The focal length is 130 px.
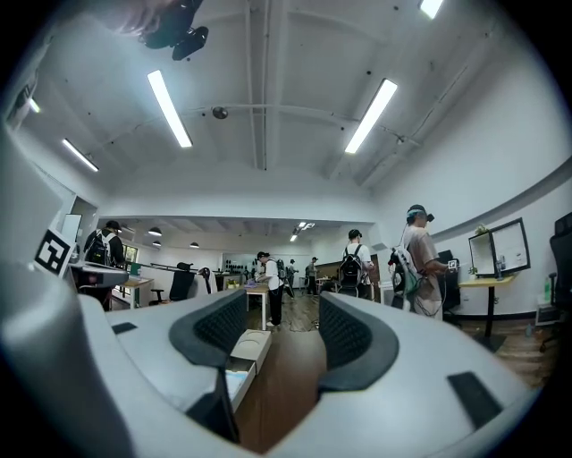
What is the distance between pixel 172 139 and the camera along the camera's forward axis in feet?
7.071

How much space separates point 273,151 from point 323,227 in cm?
366.9

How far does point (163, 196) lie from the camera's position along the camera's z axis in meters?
2.604

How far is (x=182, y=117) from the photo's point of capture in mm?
1743

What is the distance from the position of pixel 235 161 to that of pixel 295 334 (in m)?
3.430

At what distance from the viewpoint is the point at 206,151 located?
2.630 meters

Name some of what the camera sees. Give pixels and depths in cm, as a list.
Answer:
- box [243,344]: 40.0 cm

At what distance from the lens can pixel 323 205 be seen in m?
2.913

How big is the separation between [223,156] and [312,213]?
2.440 m

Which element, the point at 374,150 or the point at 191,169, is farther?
the point at 191,169

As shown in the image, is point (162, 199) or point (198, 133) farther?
point (162, 199)

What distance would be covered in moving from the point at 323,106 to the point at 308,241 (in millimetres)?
4596

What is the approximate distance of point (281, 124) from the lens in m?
2.082

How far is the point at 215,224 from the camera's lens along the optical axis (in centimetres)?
494.7

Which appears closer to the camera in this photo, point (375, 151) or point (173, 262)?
point (375, 151)

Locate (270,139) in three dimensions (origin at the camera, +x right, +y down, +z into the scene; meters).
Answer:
(-0.254, -1.615, 2.271)

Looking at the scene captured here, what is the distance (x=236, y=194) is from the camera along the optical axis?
279.3 centimetres

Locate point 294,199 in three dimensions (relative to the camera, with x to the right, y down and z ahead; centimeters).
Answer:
(23.0, -56.8, 288.4)
